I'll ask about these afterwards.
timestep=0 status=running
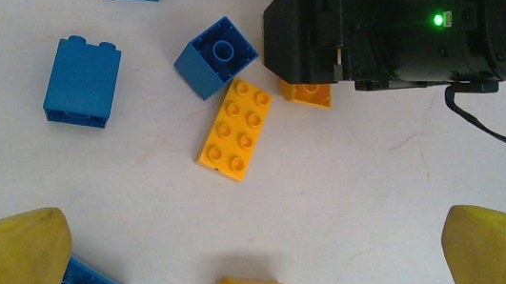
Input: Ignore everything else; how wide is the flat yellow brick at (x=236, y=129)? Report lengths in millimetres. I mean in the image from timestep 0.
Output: 32 mm.
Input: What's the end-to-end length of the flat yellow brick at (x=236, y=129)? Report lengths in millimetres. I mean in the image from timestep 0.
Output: 62 mm.
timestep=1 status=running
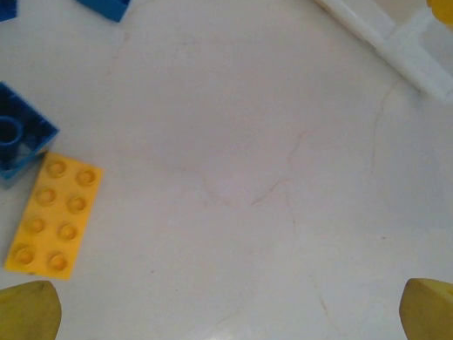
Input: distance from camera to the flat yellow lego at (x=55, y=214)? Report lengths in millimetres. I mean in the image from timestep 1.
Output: 181 mm.
